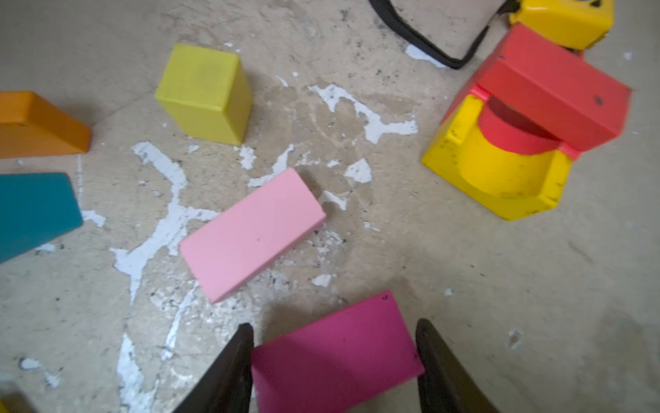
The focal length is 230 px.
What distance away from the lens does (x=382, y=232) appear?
12.4 cm

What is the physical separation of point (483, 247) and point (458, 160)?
0.05 m

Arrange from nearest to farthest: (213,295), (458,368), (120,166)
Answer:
(458,368) < (213,295) < (120,166)

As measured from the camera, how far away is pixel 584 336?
0.12 meters

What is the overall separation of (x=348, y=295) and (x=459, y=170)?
0.08 meters

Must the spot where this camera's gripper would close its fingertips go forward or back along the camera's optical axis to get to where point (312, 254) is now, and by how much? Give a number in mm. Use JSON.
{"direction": "forward", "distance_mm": 23}

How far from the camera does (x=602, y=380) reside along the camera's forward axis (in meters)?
0.12

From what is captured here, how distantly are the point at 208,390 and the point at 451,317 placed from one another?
108 millimetres

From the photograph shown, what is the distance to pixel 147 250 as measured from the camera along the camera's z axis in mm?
112

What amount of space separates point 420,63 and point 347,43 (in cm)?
5.1

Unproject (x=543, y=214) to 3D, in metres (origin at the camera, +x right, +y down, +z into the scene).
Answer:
(0.125, 0.005, 0.135)

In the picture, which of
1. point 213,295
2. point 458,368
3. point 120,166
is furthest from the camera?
point 120,166

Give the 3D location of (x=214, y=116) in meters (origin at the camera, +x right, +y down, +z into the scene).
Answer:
(-0.052, -0.037, 0.105)

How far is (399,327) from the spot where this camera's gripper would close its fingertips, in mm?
29

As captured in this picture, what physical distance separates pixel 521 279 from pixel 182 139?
19.7 centimetres

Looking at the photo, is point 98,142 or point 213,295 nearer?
point 213,295

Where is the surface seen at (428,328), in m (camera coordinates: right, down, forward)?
(0.036, 0.043, 0.086)

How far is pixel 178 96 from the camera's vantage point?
3.95 inches

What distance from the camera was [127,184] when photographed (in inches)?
4.66

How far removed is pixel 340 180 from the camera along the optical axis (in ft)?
0.42

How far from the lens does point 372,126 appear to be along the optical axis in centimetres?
14.0

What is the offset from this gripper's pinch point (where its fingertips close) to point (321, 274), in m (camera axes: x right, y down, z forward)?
(-0.003, -0.018, 0.020)

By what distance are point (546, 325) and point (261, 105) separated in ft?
0.62

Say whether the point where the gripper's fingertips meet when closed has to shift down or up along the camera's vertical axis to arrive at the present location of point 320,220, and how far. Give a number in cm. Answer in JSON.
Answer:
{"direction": "up", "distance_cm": 4.4}

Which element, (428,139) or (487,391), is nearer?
(487,391)

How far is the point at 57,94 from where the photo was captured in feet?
0.42

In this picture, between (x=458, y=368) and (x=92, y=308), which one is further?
(x=92, y=308)
